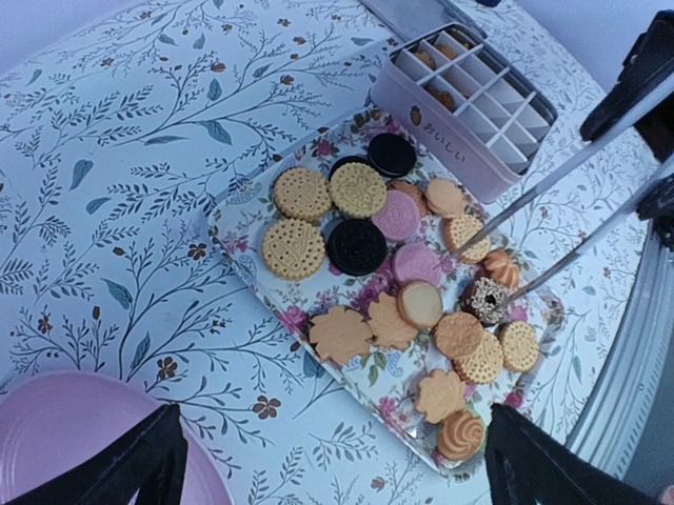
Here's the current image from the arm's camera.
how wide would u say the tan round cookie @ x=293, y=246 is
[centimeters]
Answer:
4.6 centimeters
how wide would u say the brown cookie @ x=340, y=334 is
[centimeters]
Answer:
3.9 centimeters
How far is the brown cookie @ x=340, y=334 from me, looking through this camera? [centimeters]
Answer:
24.8 centimeters
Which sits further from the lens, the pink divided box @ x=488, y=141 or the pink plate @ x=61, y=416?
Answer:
The pink divided box
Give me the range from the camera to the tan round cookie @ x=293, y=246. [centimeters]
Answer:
26.5 centimeters
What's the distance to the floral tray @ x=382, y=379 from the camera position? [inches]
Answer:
10.2 inches
